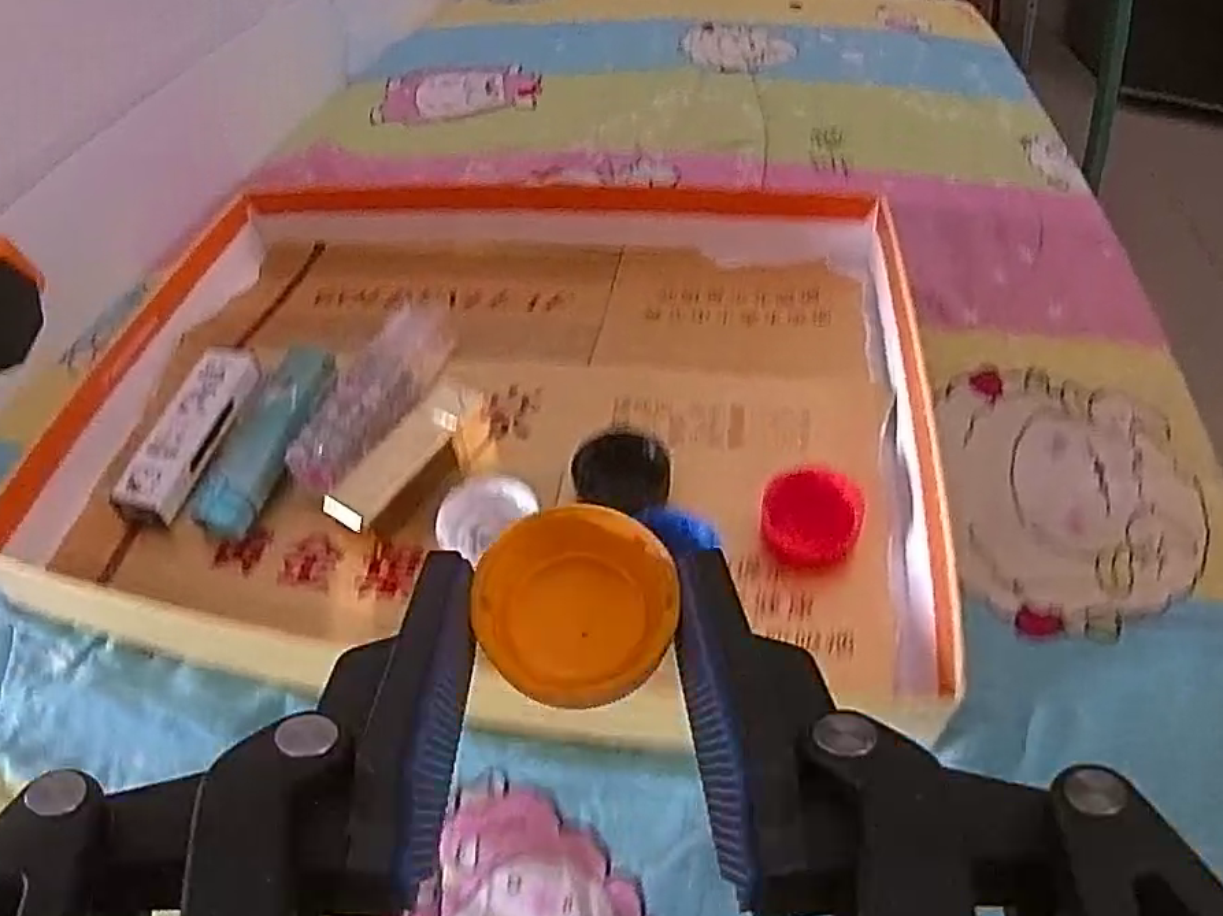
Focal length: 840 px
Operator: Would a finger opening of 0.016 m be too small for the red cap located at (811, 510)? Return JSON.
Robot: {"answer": true}
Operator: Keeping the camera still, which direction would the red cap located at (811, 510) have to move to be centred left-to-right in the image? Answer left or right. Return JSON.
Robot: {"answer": "left"}
